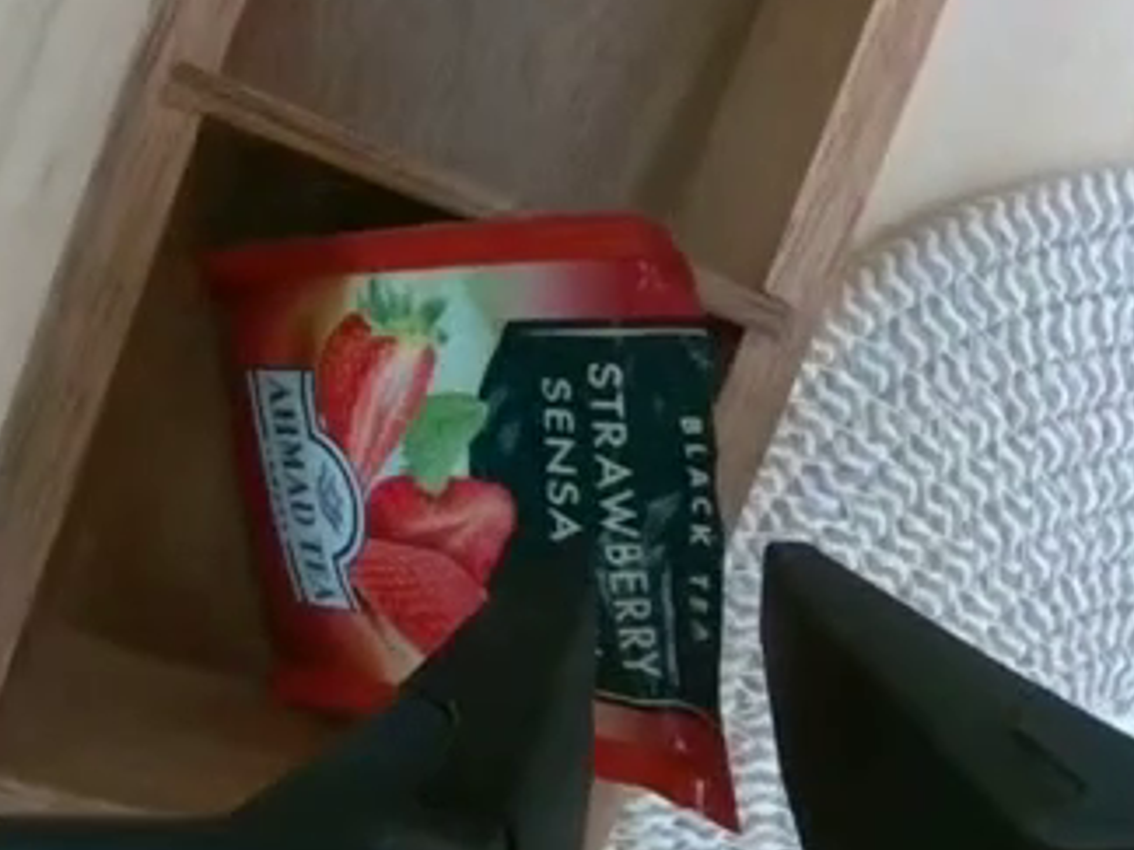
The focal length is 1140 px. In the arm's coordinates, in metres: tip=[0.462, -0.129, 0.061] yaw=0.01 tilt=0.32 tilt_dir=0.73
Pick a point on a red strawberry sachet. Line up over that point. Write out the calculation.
Red strawberry sachet: at (477, 362)
Going straight down, the gripper lands at: (681, 579)
Offset right in the picture ≈ -0.017 m
Offset up in the picture ≈ 0.019 m
Picture right, in the arm's axes = (cos(yaw), sin(yaw)) = (cos(0.01), sin(0.01)) = (1.000, 0.010)
Picture up, in the arm's axes = (-sin(yaw), cos(yaw)) = (-0.010, 1.000)
Move = offset right * picture right + offset up * picture up = -0.017 * (1.000, 0.010) + 0.019 * (-0.010, 1.000) = (-0.017, 0.019) m
Goal = tip + move = (0.462, -0.129) + (-0.017, 0.019) = (0.445, -0.110) m
Length of the move = sqrt((-0.017)^2 + 0.019^2) = 0.025 m
Lined up to begin with (within 0.02 m)? 0.025 >= 0.02, so no
